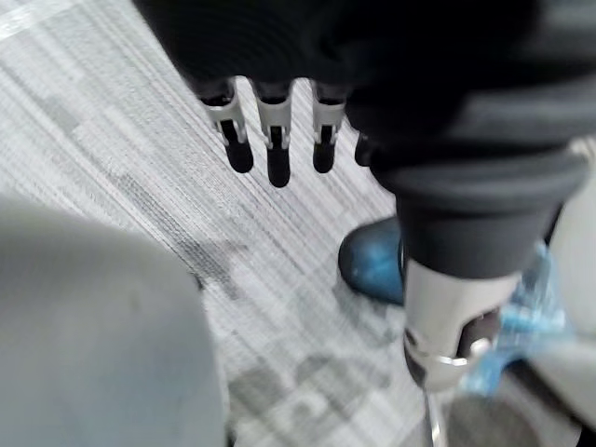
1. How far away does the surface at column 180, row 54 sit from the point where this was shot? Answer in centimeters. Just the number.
6.6
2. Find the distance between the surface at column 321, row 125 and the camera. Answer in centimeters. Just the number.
15.0
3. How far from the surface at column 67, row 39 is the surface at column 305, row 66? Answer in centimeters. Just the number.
67.1
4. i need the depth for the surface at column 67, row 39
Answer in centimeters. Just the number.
48.8
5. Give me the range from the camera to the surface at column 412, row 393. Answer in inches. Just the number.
27.0
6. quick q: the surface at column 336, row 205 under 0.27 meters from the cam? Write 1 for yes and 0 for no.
0
